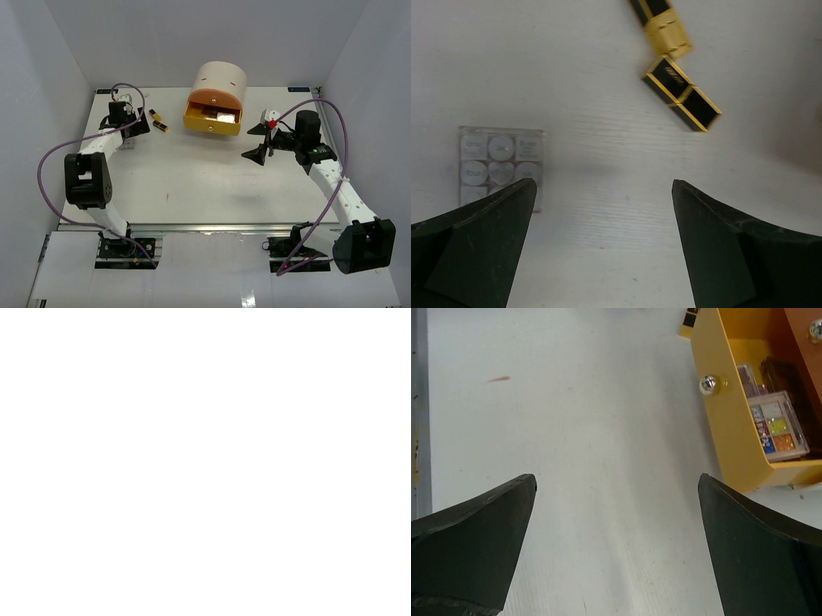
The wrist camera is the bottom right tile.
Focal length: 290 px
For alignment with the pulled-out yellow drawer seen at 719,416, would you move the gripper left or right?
right
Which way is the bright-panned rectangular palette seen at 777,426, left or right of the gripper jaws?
right
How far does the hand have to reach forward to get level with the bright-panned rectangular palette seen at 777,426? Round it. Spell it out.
thirteen centimetres
